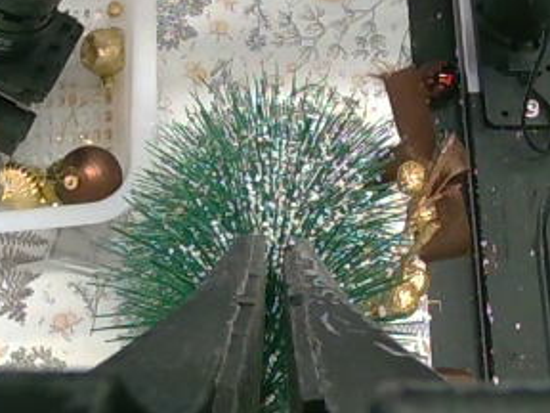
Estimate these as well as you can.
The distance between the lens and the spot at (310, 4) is 63 cm.
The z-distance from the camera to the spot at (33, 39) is 46 cm.
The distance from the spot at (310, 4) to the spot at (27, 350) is 36 cm.
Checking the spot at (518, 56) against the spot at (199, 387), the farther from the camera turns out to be the spot at (518, 56).
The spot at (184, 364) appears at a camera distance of 9 cm.
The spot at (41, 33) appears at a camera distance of 46 cm.
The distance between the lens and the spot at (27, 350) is 55 cm.
